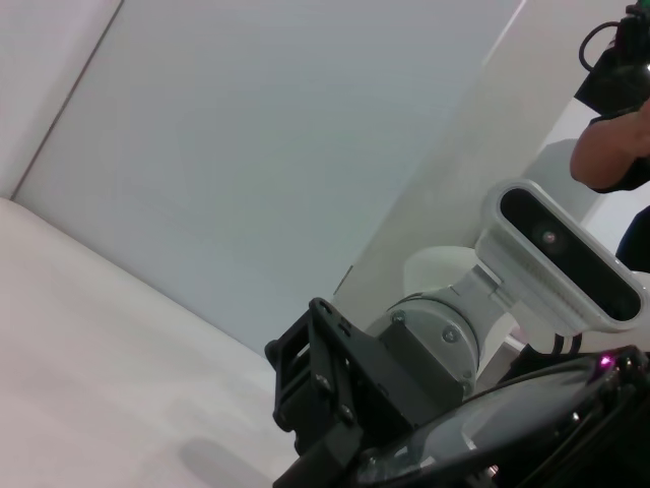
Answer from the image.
Operator: How far off is point (346,150) from whoever took this picture? (Unit: inches)
Robot: 28.7 inches.
Operator: What is the distance between the camera and point (166,450)? (Unit: inches)
Robot: 17.9 inches.
Operator: Point (346,150) is how far from point (291,265)? (Unit: inches)
Robot: 6.0 inches.
Operator: Estimate depth: point (457,160). (Unit: inches)
Robot: 66.6 inches.
Operator: How far away does point (220,229) sit from the point where this was shot? (Unit: inches)
Robot: 29.0 inches.
Operator: Does the gap between the lens and point (291,265) exceed 59 inches? Write 1 for yes and 0 for no.
Robot: 0
Operator: How far does the camera sit from point (139,22)? (Unit: inches)
Robot: 28.5 inches.
Operator: I want to know how far point (164,316) is from the camera. (Unit: inches)
Robot: 27.0 inches.
